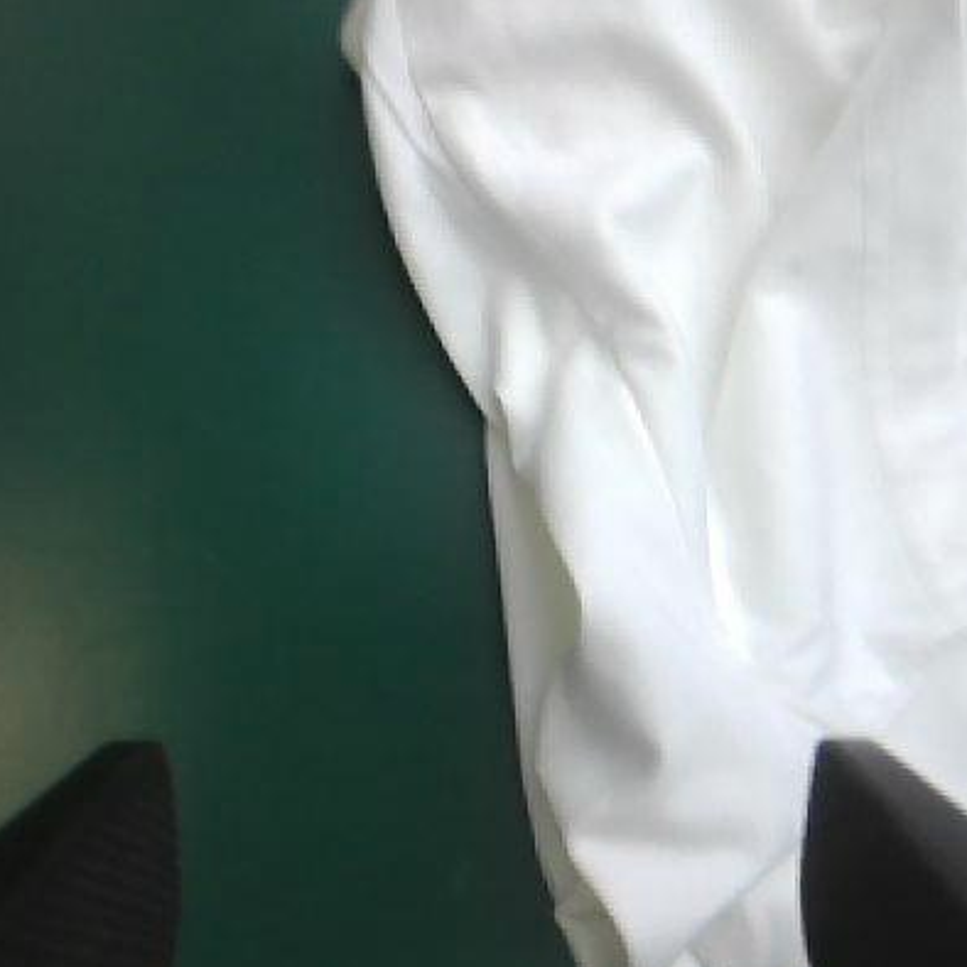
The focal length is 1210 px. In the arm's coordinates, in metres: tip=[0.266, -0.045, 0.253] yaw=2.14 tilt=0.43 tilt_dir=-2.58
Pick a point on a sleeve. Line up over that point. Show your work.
Sleeve: at (695, 209)
Where the gripper would land: (493, 682)
Offset right in the image ≈ 0.053 m
Offset up in the image ≈ 0.114 m
Image right, in the arm's axes = (cos(yaw), sin(yaw)) = (cos(2.14), sin(2.14)) = (-0.539, 0.842)
Image up, in the arm's axes = (-sin(yaw), cos(yaw)) = (-0.842, -0.539)
Move = offset right × image right + offset up × image up = 0.053 × (-0.539, 0.842) + 0.114 × (-0.842, -0.539) = (-0.125, -0.017) m
Target = tip + move = (0.266, -0.045) + (-0.125, -0.017) = (0.141, -0.062) m
Distance to move = √((-0.125)² + (-0.017)²) = 0.126 m
Lined up already (within 0.02 m)? 0.126 ≥ 0.02, so no
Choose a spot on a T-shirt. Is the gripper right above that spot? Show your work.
T-shirt: at (852, 298)
Where the gripper would land: (493, 682)
Offset right in the image ≈ 0.086 m
Offset up in the image ≈ 0.088 m
Image right, in the arm's axes = (cos(yaw), sin(yaw)) = (cos(2.14), sin(2.14)) = (-0.539, 0.842)
Image up, in the arm's axes = (-sin(yaw), cos(yaw)) = (-0.842, -0.539)
Move = offset right × image right + offset up × image up = 0.086 × (-0.539, 0.842) + 0.088 × (-0.842, -0.539) = (-0.120, 0.025) m
Target = tip + move = (0.266, -0.045) + (-0.120, 0.025) = (0.146, -0.020) m
Distance to move = √((-0.120)² + 0.025²) = 0.123 m
Lined up (within 0.02 m)? 0.123 ≥ 0.02, so no
